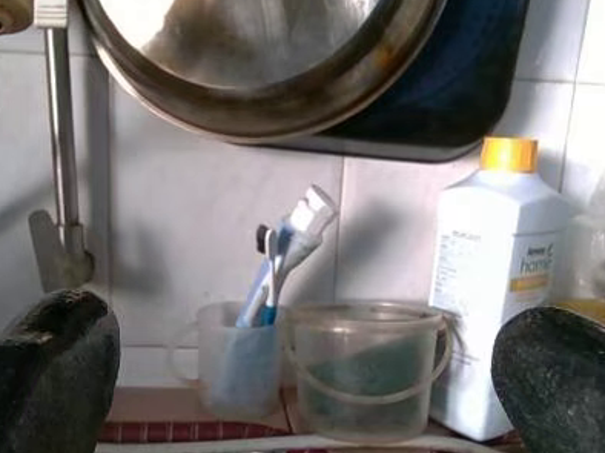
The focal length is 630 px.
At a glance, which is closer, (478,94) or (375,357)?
(375,357)

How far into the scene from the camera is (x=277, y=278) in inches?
17.69

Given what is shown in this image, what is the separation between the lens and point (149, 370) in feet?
1.703

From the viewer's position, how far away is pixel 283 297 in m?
0.530

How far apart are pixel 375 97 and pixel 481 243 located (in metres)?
0.131

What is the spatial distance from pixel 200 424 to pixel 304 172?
219 millimetres

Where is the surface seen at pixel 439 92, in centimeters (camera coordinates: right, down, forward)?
(10.1, -9.8, 47.0)

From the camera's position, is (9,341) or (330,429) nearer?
(9,341)

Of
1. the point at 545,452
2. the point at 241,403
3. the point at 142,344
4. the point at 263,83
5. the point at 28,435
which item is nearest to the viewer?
the point at 28,435

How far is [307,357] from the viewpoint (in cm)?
43.4

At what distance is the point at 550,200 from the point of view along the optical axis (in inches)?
18.09

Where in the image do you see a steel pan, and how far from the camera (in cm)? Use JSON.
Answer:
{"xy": [261, 19], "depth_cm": 41.0}

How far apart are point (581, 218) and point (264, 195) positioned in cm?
25.8

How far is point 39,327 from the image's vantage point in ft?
0.263

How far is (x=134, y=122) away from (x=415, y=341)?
0.892ft

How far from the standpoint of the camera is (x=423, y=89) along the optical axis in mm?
467

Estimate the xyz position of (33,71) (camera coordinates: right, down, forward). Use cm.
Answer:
(-20.5, -11.8, 46.6)

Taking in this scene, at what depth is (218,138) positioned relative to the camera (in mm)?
469
